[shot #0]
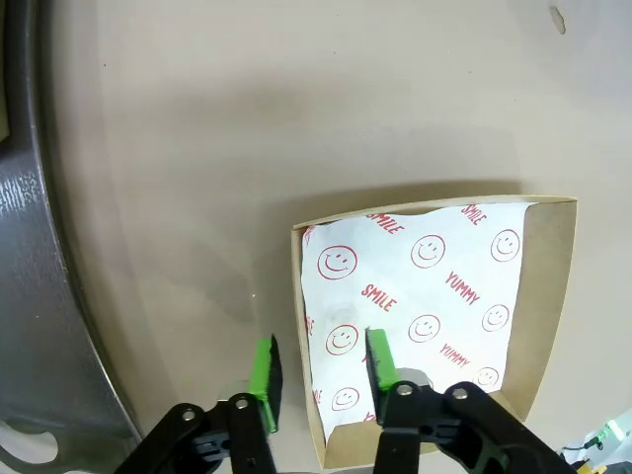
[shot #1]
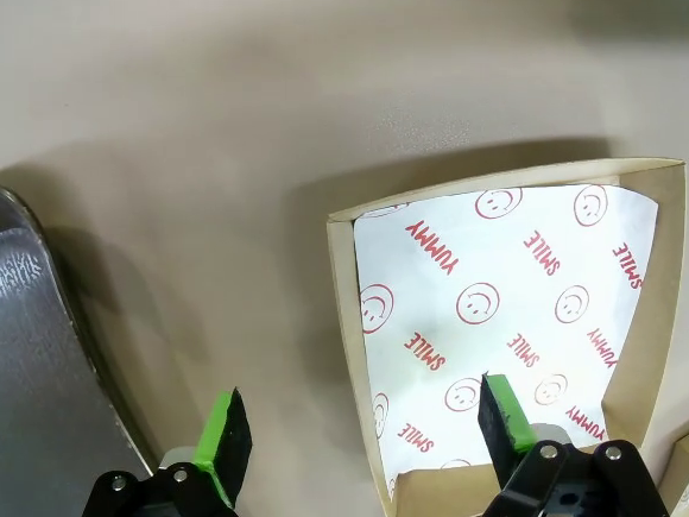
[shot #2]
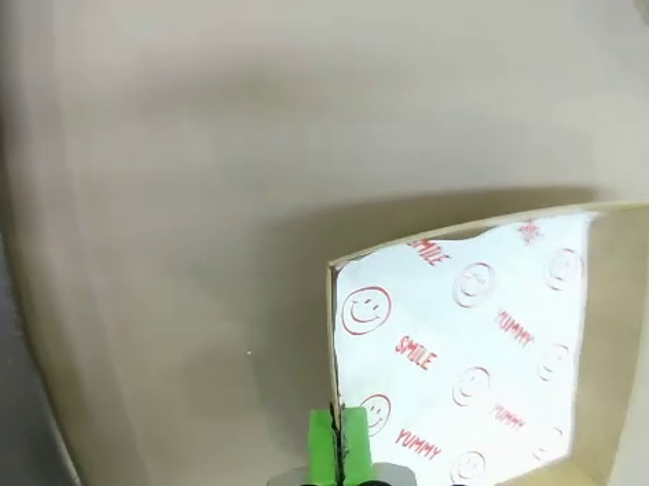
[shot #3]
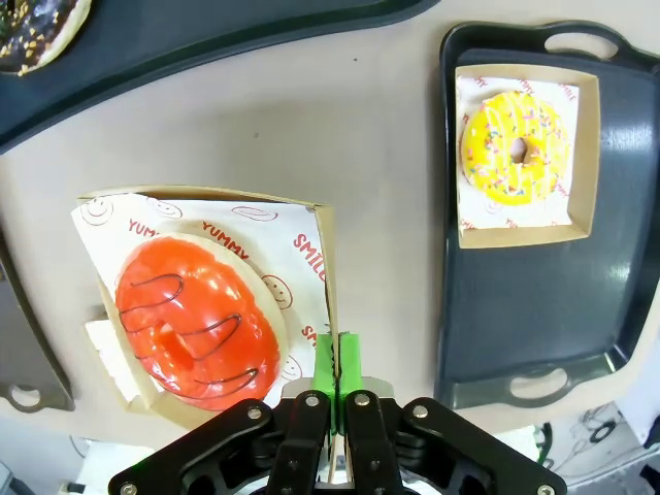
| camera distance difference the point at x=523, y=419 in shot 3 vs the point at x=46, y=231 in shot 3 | 127 millimeters |
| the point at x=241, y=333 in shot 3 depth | 136 millimeters |
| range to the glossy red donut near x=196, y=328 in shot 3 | 136 millimeters |
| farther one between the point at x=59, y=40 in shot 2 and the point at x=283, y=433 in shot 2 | the point at x=283, y=433 in shot 2 |
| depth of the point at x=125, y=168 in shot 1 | 138 millimeters |
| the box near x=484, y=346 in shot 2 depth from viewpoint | 187 millimeters |
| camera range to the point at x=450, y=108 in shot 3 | 252 millimeters |
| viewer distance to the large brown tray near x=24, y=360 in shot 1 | 155 millimeters |
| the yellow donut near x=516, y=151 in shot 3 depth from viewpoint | 260 millimeters |
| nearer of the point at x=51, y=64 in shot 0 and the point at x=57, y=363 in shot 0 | the point at x=51, y=64 in shot 0 |
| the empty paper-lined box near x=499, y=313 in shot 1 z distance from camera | 164 millimeters |
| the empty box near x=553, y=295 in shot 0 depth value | 156 millimeters |
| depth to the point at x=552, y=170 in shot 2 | 180 millimeters |
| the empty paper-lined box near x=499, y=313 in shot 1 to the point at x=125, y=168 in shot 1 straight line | 153 millimeters |
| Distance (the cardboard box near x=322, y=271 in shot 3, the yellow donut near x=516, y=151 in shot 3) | 212 millimeters |
